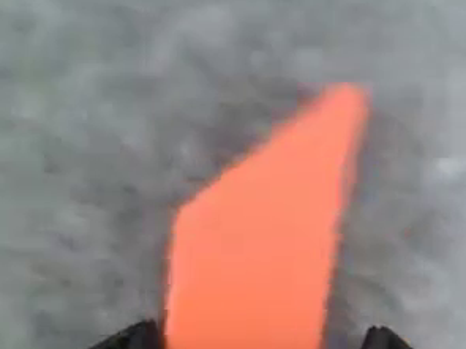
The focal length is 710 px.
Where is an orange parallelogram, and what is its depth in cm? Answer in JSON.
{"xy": [255, 250], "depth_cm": 11.0}
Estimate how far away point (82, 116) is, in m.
0.113
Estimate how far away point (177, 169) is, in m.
0.116
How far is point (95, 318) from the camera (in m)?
0.118
